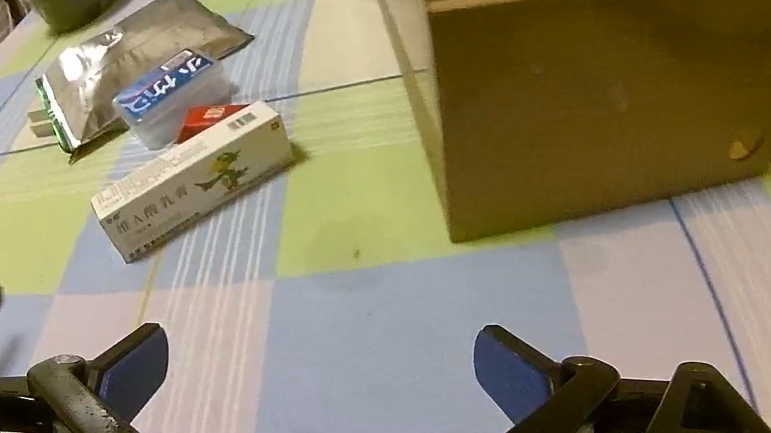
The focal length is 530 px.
To place the open brown cardboard box near (592, 56) at the long white carton near (194, 179), would a person move it down or up in the picture?

Down.

the spot where the blue label near (165, 88) is: what camera-relative move (left/right, up/down, forward/back) gets the silver foil pouch near (133, 59) there? Answer in mm.

39 mm right, 33 mm down, 27 mm back.

Does the long white carton near (194, 179) have to move left or right to be centred horizontally in the picture?

Right.

If the silver foil pouch stays put, which way does the open brown cardboard box near (592, 56) go to reach it, right or left?

Left.

